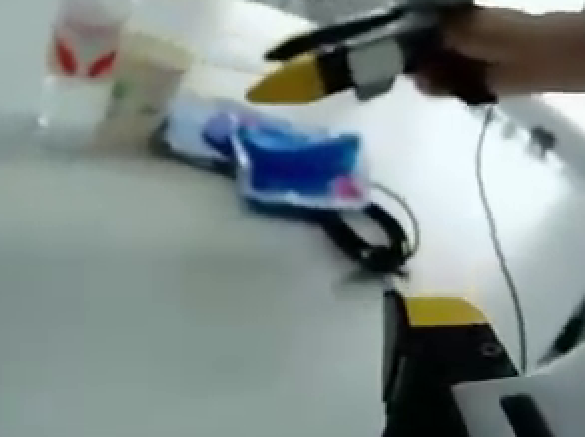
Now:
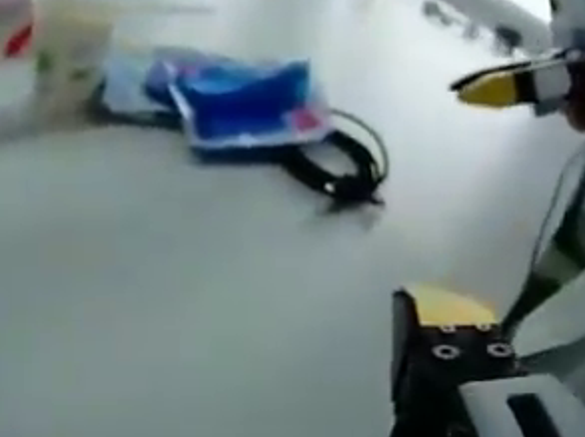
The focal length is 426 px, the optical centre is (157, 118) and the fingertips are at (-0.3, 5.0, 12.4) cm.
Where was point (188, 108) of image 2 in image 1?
[246, 159]
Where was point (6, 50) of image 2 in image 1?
[89, 71]
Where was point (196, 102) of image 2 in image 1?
[254, 155]
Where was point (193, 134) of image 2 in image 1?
[247, 184]
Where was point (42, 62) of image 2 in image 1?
[117, 90]
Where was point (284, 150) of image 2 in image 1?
[326, 213]
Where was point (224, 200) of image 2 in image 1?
[265, 252]
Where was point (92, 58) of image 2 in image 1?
[160, 96]
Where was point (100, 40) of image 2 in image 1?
[168, 80]
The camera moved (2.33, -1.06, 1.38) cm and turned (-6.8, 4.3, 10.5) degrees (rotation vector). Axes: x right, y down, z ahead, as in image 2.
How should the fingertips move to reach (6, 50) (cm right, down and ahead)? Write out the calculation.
In image 1: (89, 71)
Lens distortion: too large to triangulate
Depth ≈ 27.8 cm
Right of the camera ≈ -10.4 cm
Down from the camera ≈ -4.7 cm
From the fingertips = (right, down, depth) − fingertips = (-10.4, -4.7, 27.8) − (-0.3, 5.0, 12.4) = (-10.1, -9.7, 15.4) cm
Between the fingers? no
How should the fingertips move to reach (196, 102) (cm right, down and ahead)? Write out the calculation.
In image 1: (254, 155)
Lens distortion: too large to triangulate
Depth ≈ 34.5 cm
Right of the camera = (x − centre x) × depth ÷ focal length = (196 − 157) × 34.5 ÷ 426 = 3.2 cm
Down from the camera = (y − centre y) × depth ÷ focal length = (102 − 118) × 34.5 ÷ 426 = -1.3 cm
From the fingertips = (right, down, depth) − fingertips = (3.2, -1.3, 34.5) − (-0.3, 5.0, 12.4) = (3.5, -6.3, 22.1) cm
Between the fingers? no
